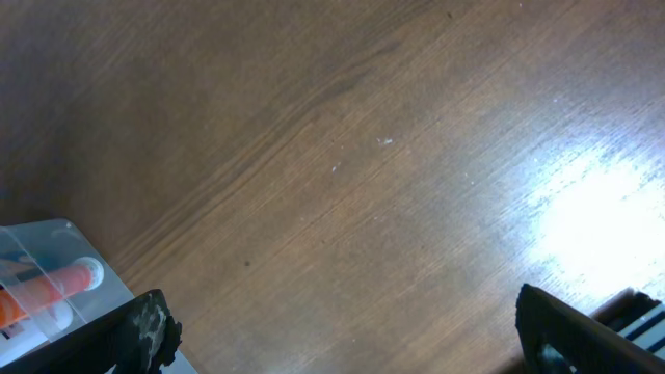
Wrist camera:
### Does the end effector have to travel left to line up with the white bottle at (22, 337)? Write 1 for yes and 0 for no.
1

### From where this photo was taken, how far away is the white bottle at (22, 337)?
30.3 cm

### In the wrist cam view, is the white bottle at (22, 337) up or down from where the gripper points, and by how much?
Down by 17.9 cm

